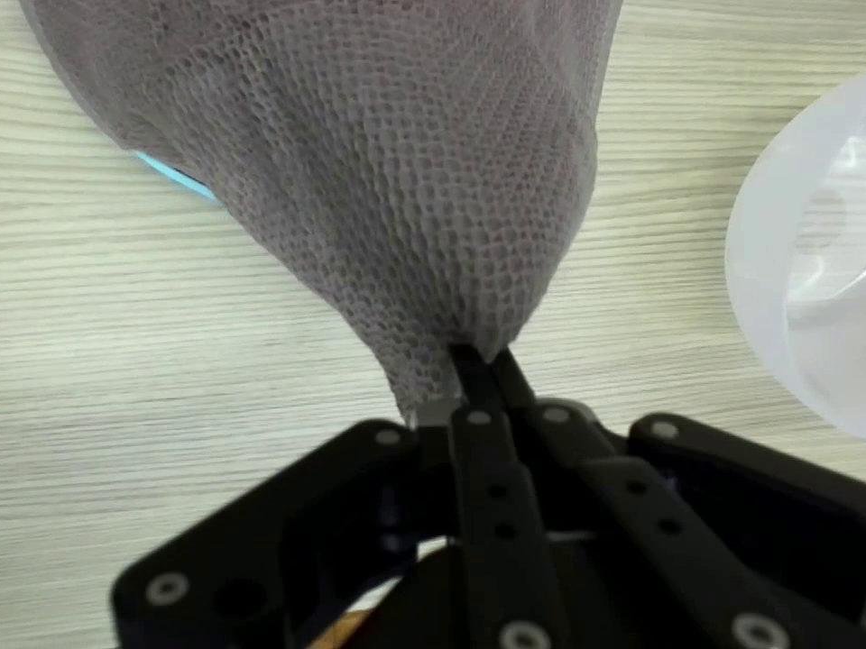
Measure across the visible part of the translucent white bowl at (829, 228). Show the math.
Physical size ~ 16.3 cm
Edge pixels: (828, 94), (828, 420)
Size in pixels = 420 - 94 = 326 px
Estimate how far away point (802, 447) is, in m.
0.449
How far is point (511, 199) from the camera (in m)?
0.160
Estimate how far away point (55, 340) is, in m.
0.333
